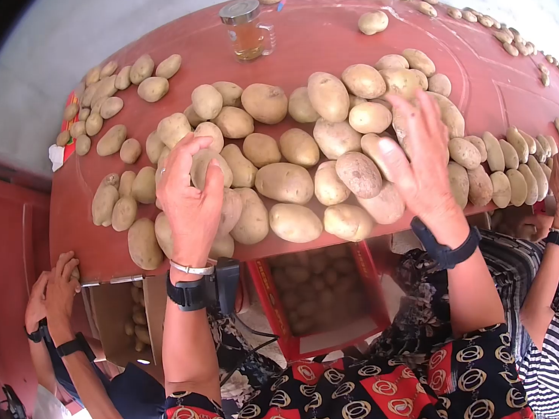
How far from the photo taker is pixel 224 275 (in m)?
0.264

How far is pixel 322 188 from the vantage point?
1.043 ft

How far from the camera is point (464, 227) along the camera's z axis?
20.1cm

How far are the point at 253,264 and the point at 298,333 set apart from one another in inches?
11.25

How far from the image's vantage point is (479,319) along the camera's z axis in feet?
0.611

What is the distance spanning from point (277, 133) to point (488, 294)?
39.3 centimetres

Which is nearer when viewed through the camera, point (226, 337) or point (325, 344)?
point (226, 337)

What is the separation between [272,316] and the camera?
1.617ft

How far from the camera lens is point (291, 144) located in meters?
0.337

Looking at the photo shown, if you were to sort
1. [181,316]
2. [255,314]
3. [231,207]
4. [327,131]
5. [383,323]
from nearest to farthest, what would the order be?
[181,316]
[231,207]
[327,131]
[383,323]
[255,314]

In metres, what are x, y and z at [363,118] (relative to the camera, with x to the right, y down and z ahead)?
(0.112, -0.128, 0.292)

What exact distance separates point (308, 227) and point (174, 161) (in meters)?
0.186

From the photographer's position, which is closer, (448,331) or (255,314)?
(448,331)

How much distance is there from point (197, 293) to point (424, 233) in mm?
286

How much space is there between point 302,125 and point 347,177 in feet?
0.445

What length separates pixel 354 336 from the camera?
1.549 ft

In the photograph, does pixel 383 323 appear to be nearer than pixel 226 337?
No

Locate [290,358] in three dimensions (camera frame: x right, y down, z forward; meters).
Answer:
(0.019, 0.353, 0.474)

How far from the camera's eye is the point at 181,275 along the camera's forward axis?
0.232 m

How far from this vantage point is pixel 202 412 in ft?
0.620

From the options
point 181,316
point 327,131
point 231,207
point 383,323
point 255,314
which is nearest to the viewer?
point 181,316

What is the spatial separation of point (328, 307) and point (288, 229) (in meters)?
0.446

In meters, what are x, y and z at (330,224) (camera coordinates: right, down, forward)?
(0.069, 0.021, 0.316)
